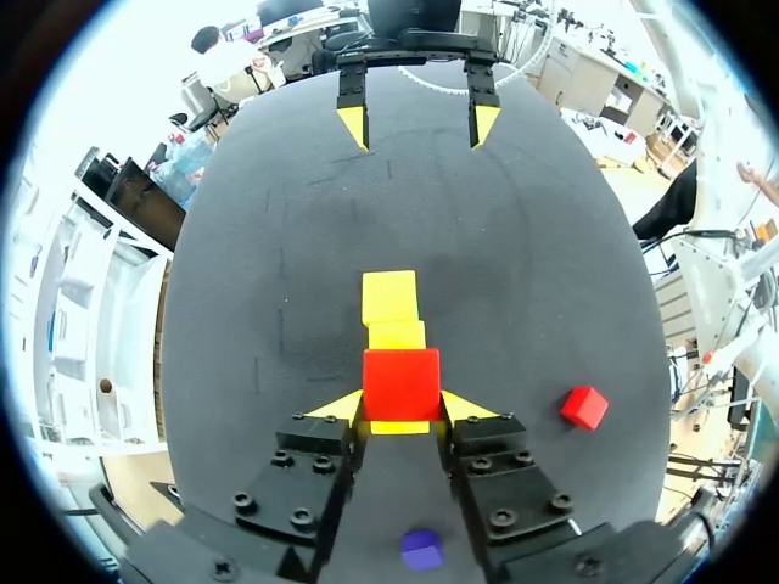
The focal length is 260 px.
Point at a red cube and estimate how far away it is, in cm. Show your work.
Location: (402, 383)
Edges: (363, 385), (440, 385)
Span in pixels = 440 - 363 = 77 px
Actual span ≈ 3.3 cm
Distance from the camera = focal length · actual span / span in pixels = 260 · 3.3 / 77 = 11.1 cm
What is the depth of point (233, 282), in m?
0.25
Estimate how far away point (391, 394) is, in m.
0.10
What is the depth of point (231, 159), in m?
0.33
